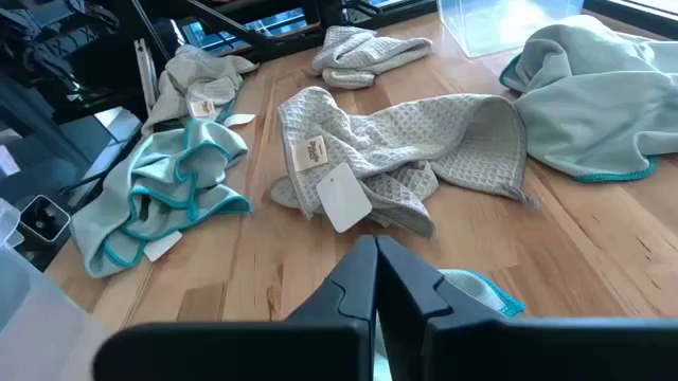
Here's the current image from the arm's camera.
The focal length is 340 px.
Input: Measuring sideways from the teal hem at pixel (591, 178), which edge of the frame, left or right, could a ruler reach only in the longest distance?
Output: left
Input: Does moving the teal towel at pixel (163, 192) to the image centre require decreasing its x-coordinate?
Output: no
